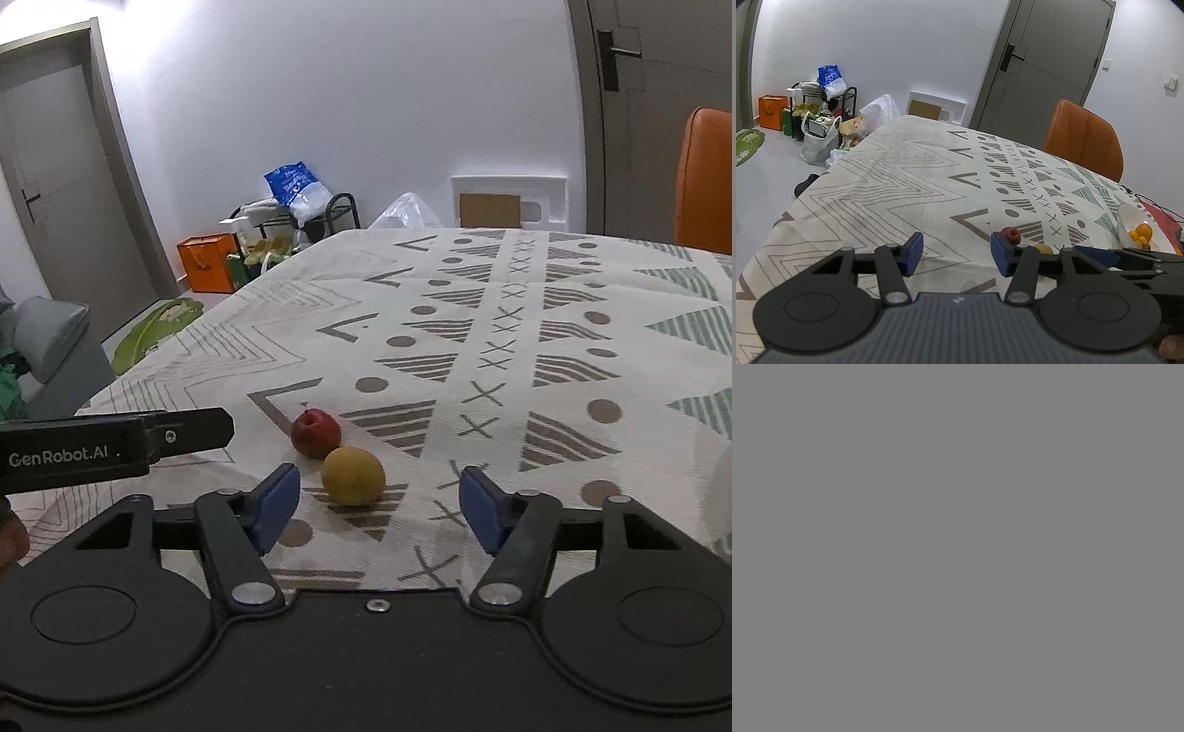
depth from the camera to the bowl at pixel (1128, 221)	0.29 meters
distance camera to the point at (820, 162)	1.31 meters
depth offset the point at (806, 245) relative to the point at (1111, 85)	-0.99 meters
